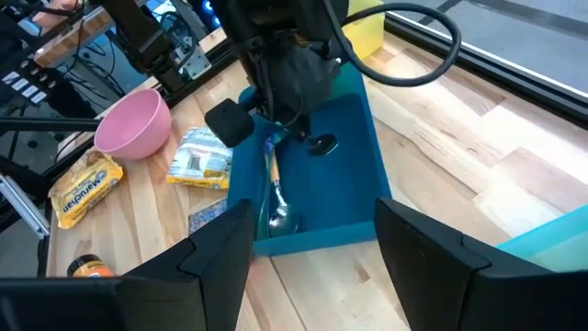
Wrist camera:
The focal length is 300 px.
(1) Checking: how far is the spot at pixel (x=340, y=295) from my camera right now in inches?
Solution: The spot at pixel (x=340, y=295) sits 12.4 inches from the camera.
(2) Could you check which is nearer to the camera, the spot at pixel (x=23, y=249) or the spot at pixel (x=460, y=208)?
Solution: In the comparison between the spot at pixel (x=23, y=249) and the spot at pixel (x=460, y=208), the closer to the camera is the spot at pixel (x=460, y=208).
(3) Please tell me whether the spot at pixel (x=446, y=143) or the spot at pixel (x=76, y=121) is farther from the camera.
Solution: Seen from the camera, of the spot at pixel (x=446, y=143) and the spot at pixel (x=76, y=121) the further one is the spot at pixel (x=76, y=121).
